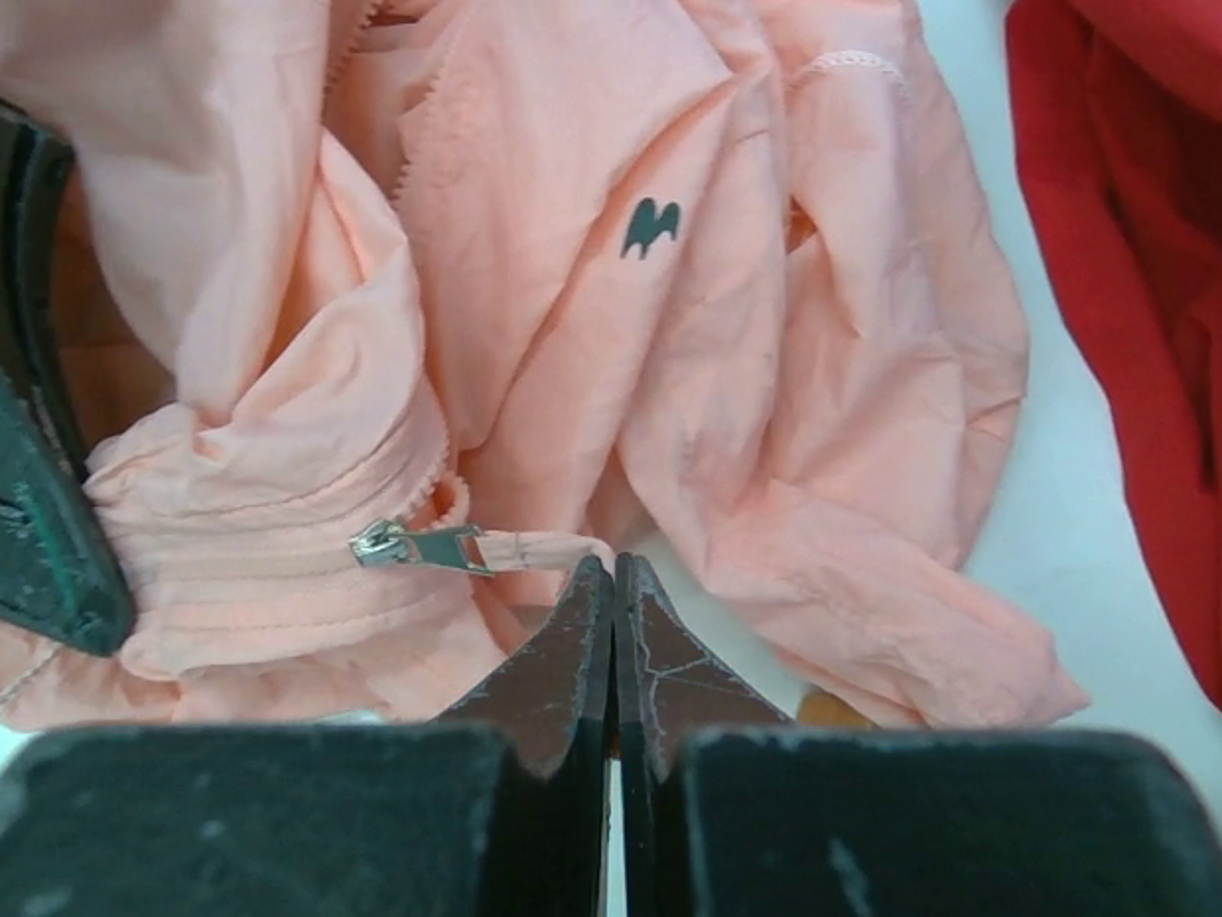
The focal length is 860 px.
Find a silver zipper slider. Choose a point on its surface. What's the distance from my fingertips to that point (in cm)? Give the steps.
Where the fingertips would meet: at (615, 572), depth ≈ 15.0 cm
Silver zipper slider: at (387, 547), depth ≈ 17.8 cm
Forward = object depth - fingertip depth = 17.8 - 15.0 = 2.8 cm
Right of the fingertips ≈ -4.8 cm
Down from the fingertips ≈ -0.2 cm
Distance = √(forward² + right² + down²) = √(2.8² + (-4.8)² + (-0.2)²) = 5.6 cm
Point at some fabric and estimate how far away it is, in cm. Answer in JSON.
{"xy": [550, 251], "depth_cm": 21.5}
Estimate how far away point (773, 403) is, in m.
0.249
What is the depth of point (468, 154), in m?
0.233
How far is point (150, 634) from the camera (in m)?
0.196
